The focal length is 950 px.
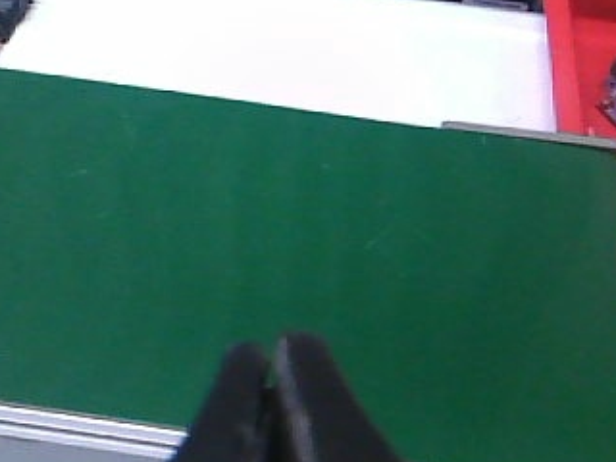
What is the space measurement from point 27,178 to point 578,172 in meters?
0.218

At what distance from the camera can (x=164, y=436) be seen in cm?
30.5

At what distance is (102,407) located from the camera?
12.06 inches

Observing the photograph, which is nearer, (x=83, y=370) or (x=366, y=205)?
(x=83, y=370)

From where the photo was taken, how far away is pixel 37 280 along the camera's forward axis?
0.332m

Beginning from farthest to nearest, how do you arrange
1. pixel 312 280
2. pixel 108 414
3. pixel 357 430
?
pixel 312 280 → pixel 108 414 → pixel 357 430

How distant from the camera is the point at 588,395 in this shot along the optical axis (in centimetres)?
32.8

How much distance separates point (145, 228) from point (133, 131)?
0.049m

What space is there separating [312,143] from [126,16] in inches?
7.77

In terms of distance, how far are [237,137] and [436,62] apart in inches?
7.22

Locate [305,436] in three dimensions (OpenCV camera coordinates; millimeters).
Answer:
(0, 19, 90)

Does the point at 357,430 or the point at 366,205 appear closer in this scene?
the point at 357,430

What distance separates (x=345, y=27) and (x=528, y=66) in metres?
0.104

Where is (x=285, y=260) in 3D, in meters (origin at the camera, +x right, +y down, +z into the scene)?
(-0.008, 0.011, 0.347)

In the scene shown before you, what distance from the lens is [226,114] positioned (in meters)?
0.388

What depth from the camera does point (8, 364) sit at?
1.022 feet

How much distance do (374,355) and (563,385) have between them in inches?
2.50

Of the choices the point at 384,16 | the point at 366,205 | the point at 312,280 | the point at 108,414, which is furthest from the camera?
the point at 384,16

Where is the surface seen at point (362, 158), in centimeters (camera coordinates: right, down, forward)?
(2.2, -2.9, 38.1)

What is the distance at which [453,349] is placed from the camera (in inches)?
13.10

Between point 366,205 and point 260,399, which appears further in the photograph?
point 366,205

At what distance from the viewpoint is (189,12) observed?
53.3cm

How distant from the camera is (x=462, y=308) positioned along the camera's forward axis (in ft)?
1.125
